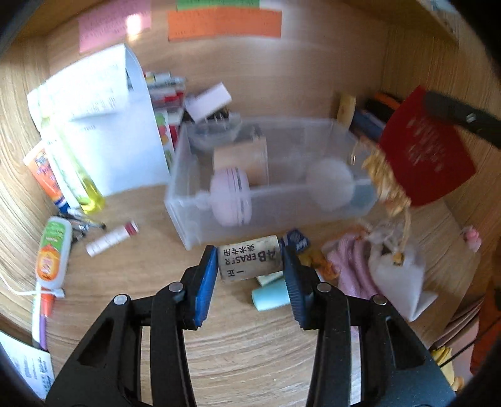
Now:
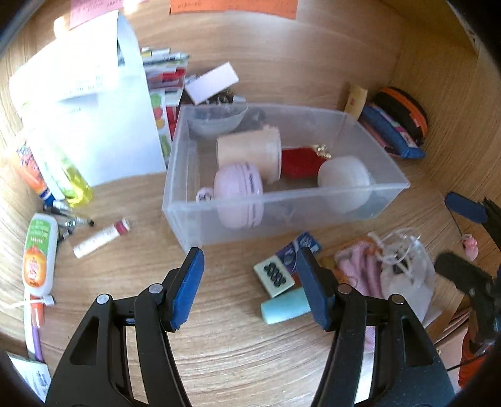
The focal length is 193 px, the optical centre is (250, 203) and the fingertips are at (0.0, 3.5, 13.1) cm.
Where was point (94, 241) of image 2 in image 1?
[106, 241]
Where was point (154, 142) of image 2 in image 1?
[160, 157]
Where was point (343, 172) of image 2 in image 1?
[325, 172]
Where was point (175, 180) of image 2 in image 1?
[179, 186]
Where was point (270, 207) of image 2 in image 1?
[258, 207]
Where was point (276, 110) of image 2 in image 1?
[269, 124]
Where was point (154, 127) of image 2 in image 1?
[160, 143]
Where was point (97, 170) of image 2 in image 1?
[109, 181]
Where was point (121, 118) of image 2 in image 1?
[130, 135]
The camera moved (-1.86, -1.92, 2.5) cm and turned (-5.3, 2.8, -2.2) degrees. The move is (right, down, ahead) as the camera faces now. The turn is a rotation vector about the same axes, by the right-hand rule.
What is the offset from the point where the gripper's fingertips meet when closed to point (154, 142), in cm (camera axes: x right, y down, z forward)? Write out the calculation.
In image 1: (160, 157)
Lens distortion: too large to triangulate
Depth: about 20.7 cm
Right of the camera: about -11.7 cm
Down from the camera: about -7.3 cm
From the fingertips = (right, down, depth) - fingertips = (-11.7, -7.3, 20.7) - (0.0, 3.5, 13.1) = (-11.7, -10.8, 7.6) cm
Would the fingertips close on that exact spot? no
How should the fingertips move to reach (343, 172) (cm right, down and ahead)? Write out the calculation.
In image 1: (325, 172)
Lens distortion: too large to triangulate
Depth: about 18.3 cm
Right of the camera: about 9.6 cm
Down from the camera: about -3.1 cm
From the fingertips = (right, down, depth) - fingertips = (9.6, -3.1, 18.3) - (0.0, 3.5, 13.1) = (9.6, -6.6, 5.2) cm
Would the fingertips close on that exact spot? no
